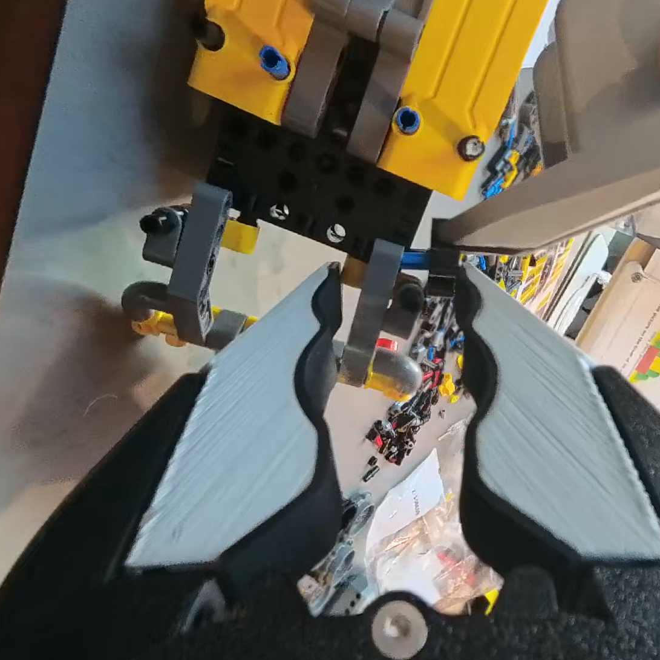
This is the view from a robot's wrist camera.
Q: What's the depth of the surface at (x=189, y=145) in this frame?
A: approx. 5.6 in
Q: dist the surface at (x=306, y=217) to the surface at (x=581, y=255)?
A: approx. 22.1 in
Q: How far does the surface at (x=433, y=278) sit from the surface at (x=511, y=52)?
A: approx. 2.3 in
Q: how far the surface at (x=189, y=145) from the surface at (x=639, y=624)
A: approx. 5.7 in
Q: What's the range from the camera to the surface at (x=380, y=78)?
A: approx. 4.5 in
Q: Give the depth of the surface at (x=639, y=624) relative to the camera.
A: approx. 2.0 in
